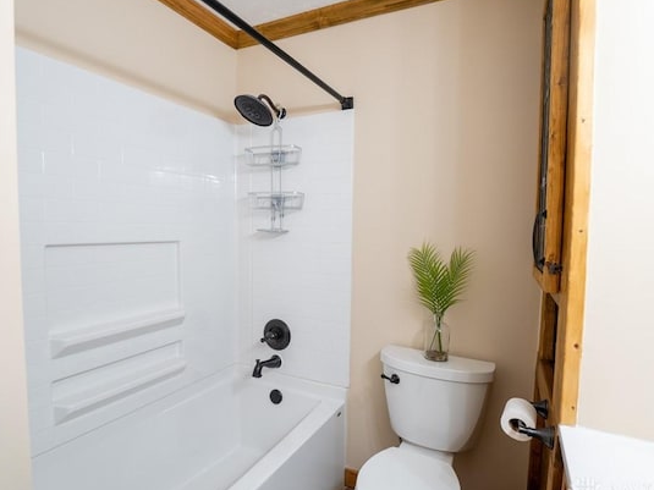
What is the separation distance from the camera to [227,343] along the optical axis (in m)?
2.11

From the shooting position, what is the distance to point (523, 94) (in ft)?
5.13

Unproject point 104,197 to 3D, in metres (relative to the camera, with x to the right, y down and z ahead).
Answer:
(-0.91, -0.19, 1.47)

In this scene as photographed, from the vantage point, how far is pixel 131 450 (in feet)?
5.13

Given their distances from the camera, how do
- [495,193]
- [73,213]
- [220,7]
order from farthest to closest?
1. [495,193]
2. [73,213]
3. [220,7]

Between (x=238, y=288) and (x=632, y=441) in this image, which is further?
(x=238, y=288)

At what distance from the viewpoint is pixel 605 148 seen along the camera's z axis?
0.84m

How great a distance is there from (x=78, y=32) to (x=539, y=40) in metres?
1.84

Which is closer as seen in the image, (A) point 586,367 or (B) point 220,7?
(A) point 586,367

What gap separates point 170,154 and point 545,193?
5.14 ft

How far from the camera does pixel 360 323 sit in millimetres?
1895

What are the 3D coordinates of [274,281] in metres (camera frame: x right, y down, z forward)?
(-0.30, 0.21, 2.07)

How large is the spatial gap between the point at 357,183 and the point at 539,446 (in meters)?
1.37

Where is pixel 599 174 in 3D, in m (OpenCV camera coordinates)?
(0.60, -0.16, 0.84)

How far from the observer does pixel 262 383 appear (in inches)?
81.2

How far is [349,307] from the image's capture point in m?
1.91

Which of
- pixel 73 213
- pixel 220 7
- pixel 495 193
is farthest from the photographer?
pixel 495 193

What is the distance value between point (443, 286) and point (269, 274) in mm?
958

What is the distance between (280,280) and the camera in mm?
2059

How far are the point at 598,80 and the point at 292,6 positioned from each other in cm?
154

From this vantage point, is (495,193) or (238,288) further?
(238,288)

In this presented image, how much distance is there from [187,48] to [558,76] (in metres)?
1.69

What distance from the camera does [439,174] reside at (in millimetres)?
1714
